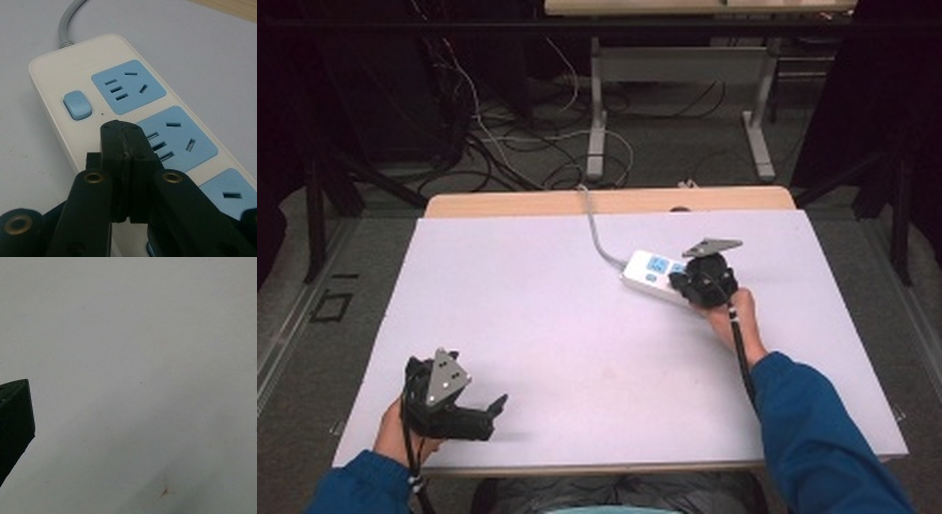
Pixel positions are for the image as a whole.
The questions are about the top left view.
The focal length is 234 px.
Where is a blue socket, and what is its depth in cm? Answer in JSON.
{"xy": [177, 138], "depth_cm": 11.6}
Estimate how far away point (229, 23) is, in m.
0.22
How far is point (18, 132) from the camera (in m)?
0.15
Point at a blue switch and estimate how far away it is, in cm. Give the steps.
Position in the image: (78, 105)
Opposite edges: (68, 109), (87, 100)
Span in the image = sqrt((87 - 68)^2 + (109 - 100)^2) = 21 px
Real span ≈ 1.2 cm
Distance = focal length * real span / span in the image = 234 * 1.2 / 21 = 13.4 cm
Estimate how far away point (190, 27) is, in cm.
21.6
